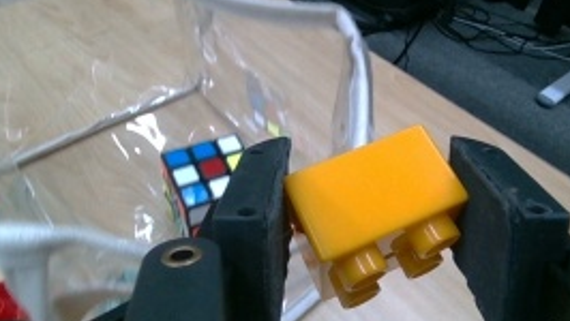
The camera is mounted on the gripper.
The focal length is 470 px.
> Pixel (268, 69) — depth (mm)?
Pixel (268, 69) sits about 501 millimetres away.
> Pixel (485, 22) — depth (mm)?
Pixel (485, 22) sits about 1926 millimetres away.
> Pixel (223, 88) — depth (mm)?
Pixel (223, 88) sits about 469 millimetres away.
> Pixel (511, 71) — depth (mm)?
Pixel (511, 71) sits about 1691 millimetres away.
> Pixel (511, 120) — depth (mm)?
Pixel (511, 120) sits about 1493 millimetres away.
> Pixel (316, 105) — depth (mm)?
Pixel (316, 105) sits about 466 millimetres away.
